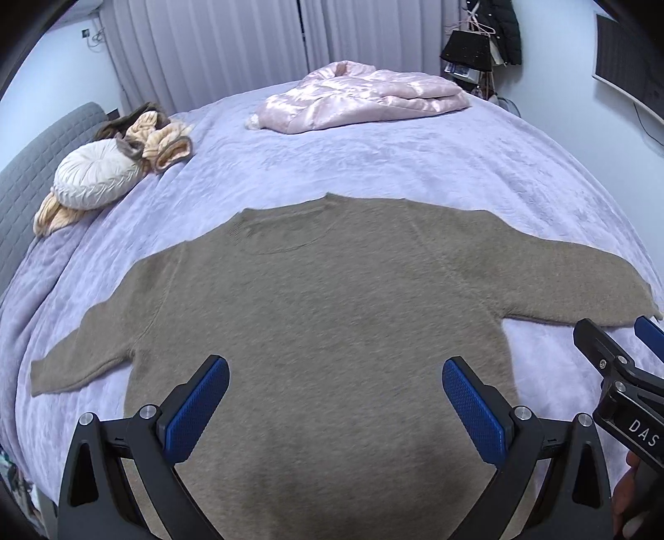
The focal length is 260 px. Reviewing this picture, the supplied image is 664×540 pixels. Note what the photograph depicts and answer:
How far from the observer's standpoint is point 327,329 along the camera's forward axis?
0.231 meters

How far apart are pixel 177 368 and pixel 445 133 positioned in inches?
24.57

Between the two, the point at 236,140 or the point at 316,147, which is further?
the point at 236,140

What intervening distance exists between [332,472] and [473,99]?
1089mm

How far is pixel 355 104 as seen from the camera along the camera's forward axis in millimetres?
496

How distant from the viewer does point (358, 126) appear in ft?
1.700

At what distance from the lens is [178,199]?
0.435 meters

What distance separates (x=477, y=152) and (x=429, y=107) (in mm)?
249

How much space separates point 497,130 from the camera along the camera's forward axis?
0.470 meters

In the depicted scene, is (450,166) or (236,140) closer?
(450,166)

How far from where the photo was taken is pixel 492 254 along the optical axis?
254 mm

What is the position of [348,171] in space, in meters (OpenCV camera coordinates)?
(0.023, -0.183, 0.388)

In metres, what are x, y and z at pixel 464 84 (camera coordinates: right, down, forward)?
(0.876, -1.351, 1.174)

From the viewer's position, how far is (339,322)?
235mm

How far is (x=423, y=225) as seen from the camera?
0.956ft

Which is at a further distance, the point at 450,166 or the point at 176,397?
the point at 450,166

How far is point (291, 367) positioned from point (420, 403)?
0.112 metres
